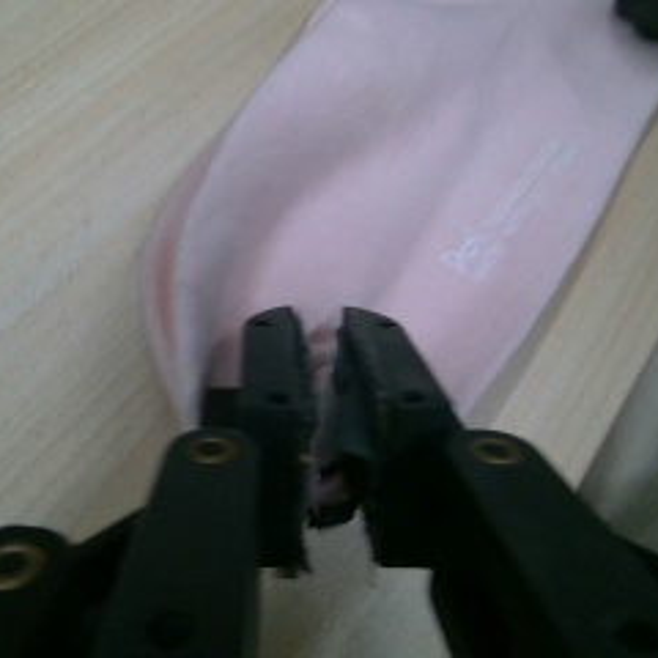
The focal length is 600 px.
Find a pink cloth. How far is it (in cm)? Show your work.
Pixel: (396, 190)
Opposite edges: (240, 114), (546, 302)
Span in pixels = sqrt((546 - 240)**2 + (302 - 114)**2) = 359 px
Real span ~ 7.4 cm
Depth = focal length * real span / span in pixels = 600 * 7.4 / 359 = 12.4 cm
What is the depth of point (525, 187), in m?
0.13
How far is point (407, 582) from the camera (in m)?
0.11
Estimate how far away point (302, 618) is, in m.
0.11
